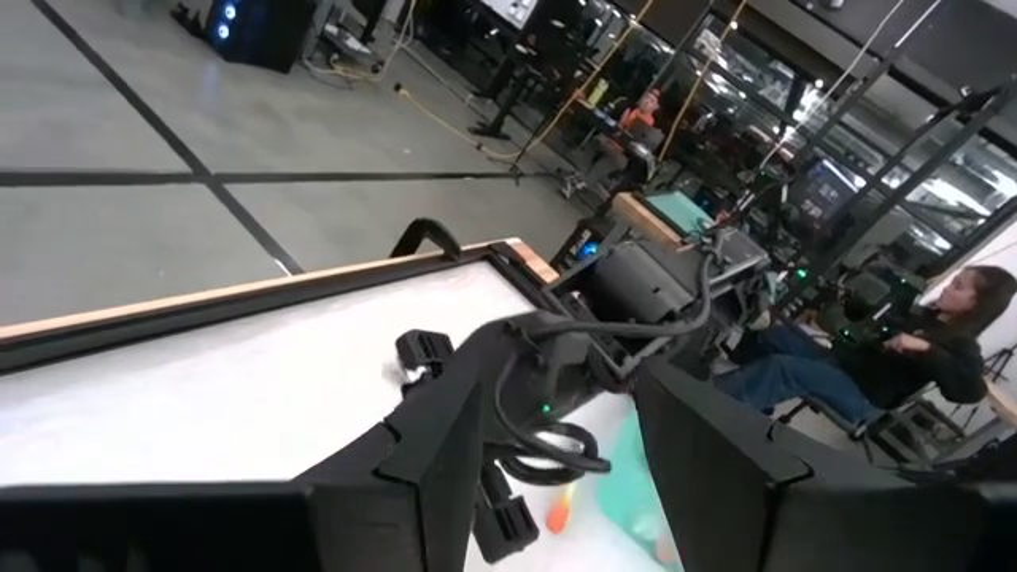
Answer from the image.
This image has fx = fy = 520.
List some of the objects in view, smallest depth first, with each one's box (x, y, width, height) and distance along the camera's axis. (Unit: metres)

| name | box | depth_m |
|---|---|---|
| teal plastic bag | [597, 412, 86, 160] | 0.608 |
| teal cutting mat | [645, 191, 68, 44] | 2.517 |
| black computer tower | [205, 0, 111, 73] | 3.094 |
| computer monitor | [788, 159, 69, 71] | 3.133 |

